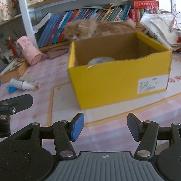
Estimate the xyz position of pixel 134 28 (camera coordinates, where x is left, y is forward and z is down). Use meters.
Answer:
(-0.199, 0.530, -0.284)

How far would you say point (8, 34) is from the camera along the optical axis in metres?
0.860

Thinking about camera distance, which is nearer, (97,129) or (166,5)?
(97,129)

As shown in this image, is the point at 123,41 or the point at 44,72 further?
the point at 44,72

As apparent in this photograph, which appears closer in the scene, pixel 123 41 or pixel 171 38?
pixel 123 41

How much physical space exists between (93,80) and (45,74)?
0.328 meters

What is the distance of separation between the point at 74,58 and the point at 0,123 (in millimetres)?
304

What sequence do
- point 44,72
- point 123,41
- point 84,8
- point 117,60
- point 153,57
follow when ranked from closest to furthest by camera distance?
point 153,57 < point 123,41 < point 117,60 < point 44,72 < point 84,8

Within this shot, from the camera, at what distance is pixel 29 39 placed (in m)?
0.663

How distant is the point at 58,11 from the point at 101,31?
49.1 cm

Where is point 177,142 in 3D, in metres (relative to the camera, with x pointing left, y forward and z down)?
(-0.048, 0.058, 0.030)

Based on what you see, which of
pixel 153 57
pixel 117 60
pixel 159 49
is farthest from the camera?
pixel 117 60

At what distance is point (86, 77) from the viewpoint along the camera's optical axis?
26.5cm

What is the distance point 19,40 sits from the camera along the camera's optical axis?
23.61 inches

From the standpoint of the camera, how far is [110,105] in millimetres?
314

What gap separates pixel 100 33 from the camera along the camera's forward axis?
52.2 cm

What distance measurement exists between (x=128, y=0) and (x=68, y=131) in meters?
0.950

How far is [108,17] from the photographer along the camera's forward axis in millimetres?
721

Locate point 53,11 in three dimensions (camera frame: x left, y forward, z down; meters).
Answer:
(0.286, 0.803, -0.564)

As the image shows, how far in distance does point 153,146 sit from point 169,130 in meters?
0.027

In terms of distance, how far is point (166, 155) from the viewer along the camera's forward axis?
50mm

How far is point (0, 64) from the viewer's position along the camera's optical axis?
0.627 m

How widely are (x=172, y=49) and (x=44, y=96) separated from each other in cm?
54.9
